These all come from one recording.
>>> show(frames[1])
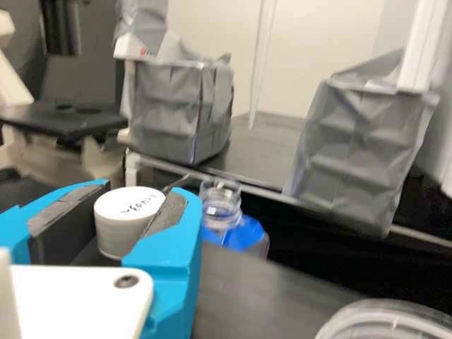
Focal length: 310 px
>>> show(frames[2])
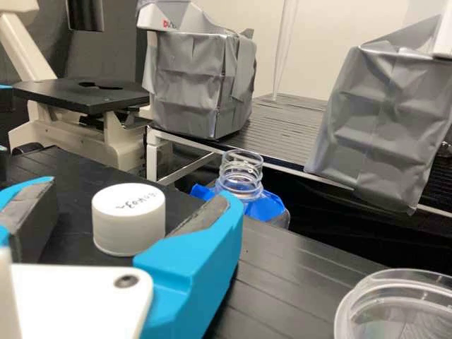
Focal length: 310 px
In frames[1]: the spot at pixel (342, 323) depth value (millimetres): 149
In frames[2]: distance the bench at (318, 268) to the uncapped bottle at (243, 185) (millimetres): 96
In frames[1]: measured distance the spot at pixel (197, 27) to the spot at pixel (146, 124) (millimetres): 656
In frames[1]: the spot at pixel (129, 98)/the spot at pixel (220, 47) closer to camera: spot at pixel (129, 98)
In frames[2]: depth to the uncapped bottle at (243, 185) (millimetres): 250
